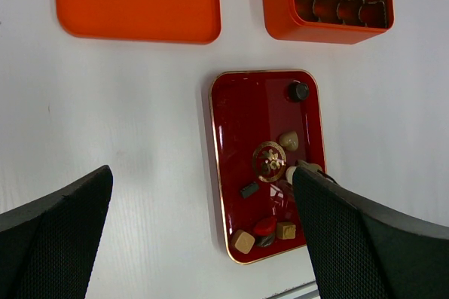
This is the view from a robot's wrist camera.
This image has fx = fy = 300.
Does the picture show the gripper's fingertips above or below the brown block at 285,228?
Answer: above
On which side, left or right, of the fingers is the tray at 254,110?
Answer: right
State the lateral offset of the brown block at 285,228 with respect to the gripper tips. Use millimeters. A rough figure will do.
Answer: 107 to the right
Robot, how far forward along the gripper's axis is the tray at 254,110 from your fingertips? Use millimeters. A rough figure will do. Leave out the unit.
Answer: 197
